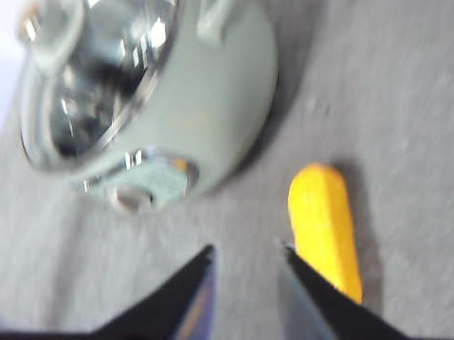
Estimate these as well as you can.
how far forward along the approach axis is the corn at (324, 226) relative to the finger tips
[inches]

5.9 inches

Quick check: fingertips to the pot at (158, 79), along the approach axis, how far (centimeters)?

19.5 centimeters

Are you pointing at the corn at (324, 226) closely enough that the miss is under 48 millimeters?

no

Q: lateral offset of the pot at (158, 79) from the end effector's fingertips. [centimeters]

left: 6.6 centimeters

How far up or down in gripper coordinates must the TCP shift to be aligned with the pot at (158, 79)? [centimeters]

up: 2.4 centimeters

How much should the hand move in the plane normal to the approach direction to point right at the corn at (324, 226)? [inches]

right: 2.0 inches / down: 2.8 inches

